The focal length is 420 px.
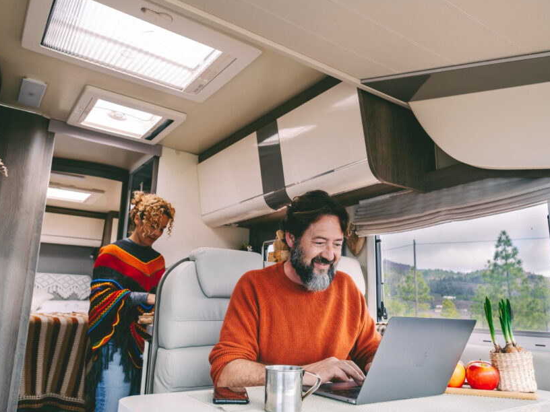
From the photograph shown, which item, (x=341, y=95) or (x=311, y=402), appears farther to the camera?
(x=341, y=95)

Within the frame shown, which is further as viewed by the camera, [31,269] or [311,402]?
[31,269]

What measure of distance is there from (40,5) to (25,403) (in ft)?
9.06

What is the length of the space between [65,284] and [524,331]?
17.6 feet

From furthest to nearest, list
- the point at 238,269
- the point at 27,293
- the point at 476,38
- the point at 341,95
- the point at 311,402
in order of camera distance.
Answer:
the point at 27,293 > the point at 341,95 > the point at 238,269 > the point at 476,38 > the point at 311,402

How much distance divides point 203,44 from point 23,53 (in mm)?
1073

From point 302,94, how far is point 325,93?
0.29 meters

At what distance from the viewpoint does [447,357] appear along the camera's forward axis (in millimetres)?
1121

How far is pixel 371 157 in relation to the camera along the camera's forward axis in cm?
220

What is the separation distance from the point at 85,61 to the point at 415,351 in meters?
2.23

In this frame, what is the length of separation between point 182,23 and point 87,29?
0.51m

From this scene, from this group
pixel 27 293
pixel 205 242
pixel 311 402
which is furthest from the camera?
pixel 205 242

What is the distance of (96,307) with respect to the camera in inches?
89.2

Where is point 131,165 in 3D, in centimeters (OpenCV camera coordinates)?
(-146, -41, 434)

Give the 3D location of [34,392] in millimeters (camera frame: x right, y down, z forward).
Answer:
(-1802, 1401, 3174)

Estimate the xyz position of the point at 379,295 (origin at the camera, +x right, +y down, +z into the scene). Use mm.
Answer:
(715, 617, 2868)

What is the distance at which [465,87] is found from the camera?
1859 mm

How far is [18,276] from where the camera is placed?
2.96 meters

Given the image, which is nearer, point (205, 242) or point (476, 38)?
point (476, 38)

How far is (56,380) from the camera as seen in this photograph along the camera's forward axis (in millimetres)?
3276

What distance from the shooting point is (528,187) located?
1994 millimetres

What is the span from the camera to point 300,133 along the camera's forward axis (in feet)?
8.62

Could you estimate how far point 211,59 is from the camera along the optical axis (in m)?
2.28
